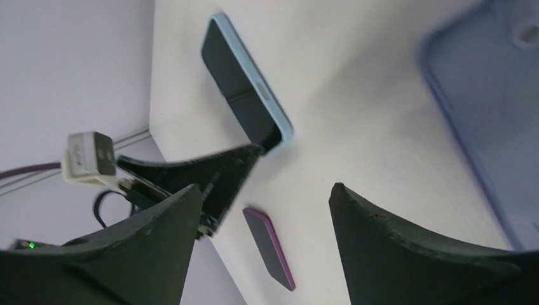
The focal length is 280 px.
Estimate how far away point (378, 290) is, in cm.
8.5
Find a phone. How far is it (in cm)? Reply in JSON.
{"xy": [244, 88], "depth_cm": 28.6}
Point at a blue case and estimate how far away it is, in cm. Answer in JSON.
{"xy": [478, 57], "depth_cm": 12.4}
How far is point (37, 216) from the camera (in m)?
0.70
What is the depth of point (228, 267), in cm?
77.9
